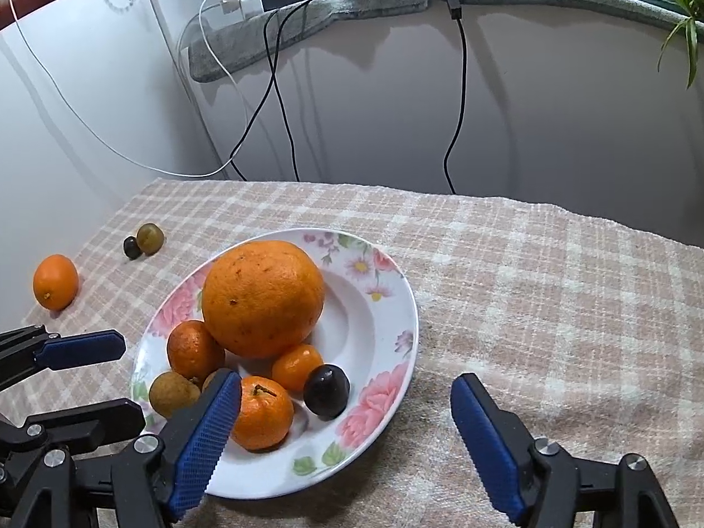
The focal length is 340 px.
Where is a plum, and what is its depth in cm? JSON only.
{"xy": [325, 390], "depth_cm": 15.9}
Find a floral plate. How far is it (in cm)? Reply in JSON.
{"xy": [385, 325], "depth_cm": 18.3}
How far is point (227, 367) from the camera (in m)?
0.205
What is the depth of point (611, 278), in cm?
18.9
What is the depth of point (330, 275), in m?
0.228
